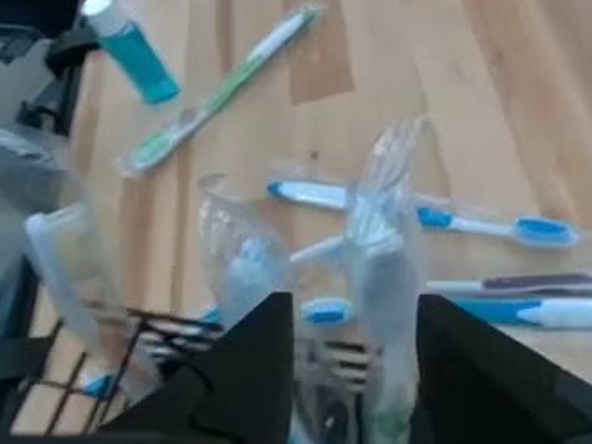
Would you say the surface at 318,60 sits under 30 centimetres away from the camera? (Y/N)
N

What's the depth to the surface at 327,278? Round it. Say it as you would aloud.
thirty-three centimetres

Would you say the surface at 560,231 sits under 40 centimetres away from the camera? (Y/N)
Y

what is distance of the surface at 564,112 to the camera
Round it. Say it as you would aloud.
thirty-five centimetres

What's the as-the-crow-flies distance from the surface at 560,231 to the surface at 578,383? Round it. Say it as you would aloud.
twenty-four centimetres

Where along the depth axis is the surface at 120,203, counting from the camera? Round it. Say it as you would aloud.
forty-two centimetres

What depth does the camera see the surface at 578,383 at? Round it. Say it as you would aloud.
seven centimetres

